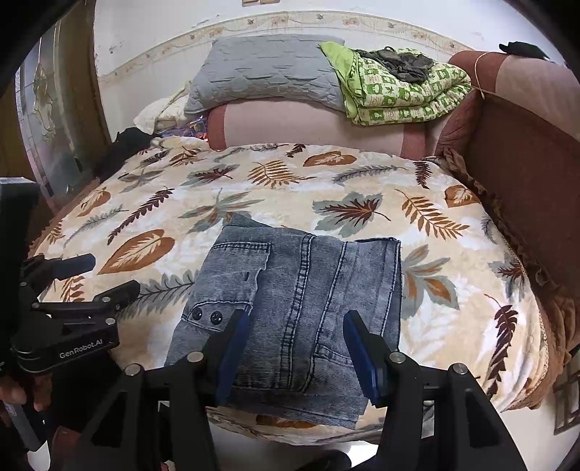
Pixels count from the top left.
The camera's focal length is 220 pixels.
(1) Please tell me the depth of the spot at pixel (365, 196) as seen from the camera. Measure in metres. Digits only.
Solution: 0.446
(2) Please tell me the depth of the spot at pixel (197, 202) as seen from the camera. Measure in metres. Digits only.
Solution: 0.450
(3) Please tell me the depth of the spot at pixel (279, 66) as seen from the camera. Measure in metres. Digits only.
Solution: 0.533
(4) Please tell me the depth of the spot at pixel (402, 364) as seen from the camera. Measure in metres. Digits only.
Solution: 0.070
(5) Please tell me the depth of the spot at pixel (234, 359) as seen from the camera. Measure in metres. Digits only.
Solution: 0.085
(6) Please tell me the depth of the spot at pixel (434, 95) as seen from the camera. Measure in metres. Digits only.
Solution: 0.445
